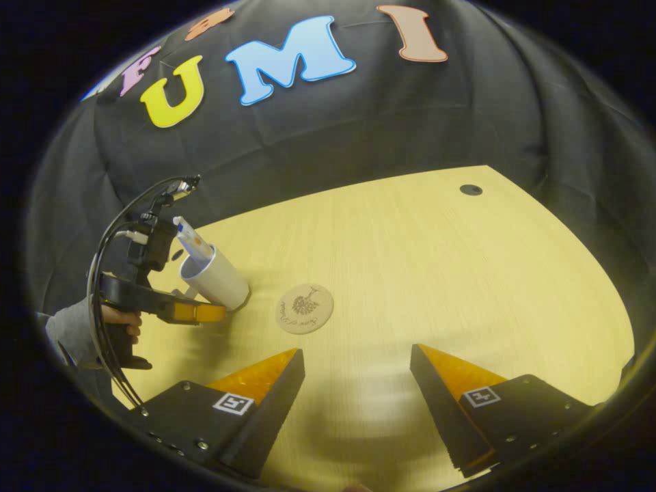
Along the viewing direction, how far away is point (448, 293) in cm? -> roughly 25.2 centimeters
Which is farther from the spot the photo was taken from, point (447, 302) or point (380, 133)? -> point (380, 133)
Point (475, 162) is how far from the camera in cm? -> roughly 52.3 centimeters
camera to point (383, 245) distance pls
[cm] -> roughly 37.0 centimeters
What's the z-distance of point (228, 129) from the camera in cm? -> roughly 55.7 centimeters
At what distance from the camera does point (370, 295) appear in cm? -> roughly 29.3 centimeters
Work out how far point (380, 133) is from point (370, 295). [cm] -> roughly 50.3 centimeters
